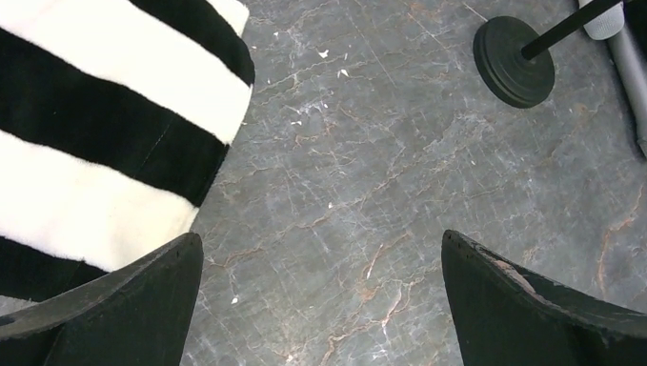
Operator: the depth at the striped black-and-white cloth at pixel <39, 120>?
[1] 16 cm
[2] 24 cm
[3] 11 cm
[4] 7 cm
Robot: 2
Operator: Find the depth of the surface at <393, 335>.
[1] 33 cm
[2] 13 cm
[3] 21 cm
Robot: 1
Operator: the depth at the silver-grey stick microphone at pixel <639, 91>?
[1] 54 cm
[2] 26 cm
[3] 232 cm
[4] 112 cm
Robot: 1
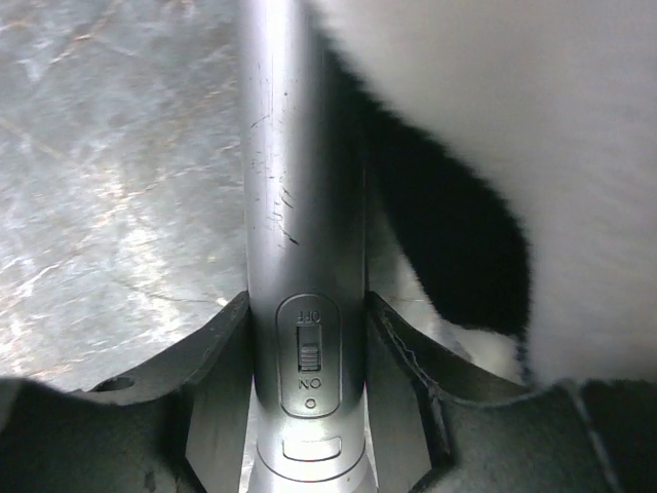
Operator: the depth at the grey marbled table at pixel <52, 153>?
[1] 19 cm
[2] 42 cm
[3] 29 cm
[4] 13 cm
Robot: 4
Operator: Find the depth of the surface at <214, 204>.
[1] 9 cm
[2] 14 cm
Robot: 2
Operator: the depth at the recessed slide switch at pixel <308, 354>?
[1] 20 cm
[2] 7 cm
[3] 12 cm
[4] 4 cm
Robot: 3
